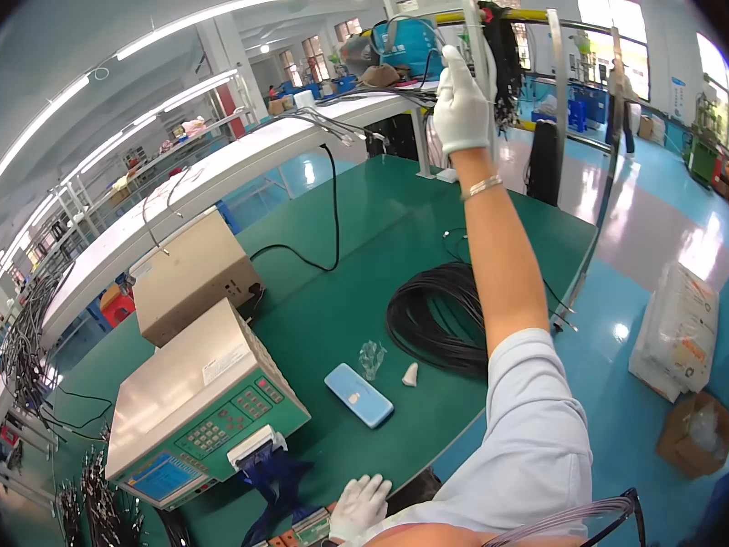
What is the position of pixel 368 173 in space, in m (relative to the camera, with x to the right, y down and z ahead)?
(0.024, -0.515, 1.384)

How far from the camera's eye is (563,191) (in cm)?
388.4

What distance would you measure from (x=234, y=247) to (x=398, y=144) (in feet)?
4.405

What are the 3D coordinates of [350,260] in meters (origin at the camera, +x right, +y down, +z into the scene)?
(-0.045, -0.043, 0.890)

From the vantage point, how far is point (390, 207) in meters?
1.060

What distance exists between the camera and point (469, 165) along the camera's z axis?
309mm

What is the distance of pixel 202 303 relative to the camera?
732mm

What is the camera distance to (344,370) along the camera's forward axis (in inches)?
23.00

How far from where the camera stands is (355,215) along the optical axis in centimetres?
103.5

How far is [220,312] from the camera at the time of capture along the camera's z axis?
56.9 cm

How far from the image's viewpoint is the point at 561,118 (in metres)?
0.738

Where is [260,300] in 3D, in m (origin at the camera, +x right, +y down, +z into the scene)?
(-0.325, 0.085, 0.830)

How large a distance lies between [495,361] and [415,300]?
16.93 inches

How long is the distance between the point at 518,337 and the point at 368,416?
0.345 m

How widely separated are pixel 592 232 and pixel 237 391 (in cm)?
126.4

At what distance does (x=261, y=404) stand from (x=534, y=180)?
1187mm

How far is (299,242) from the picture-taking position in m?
1.001
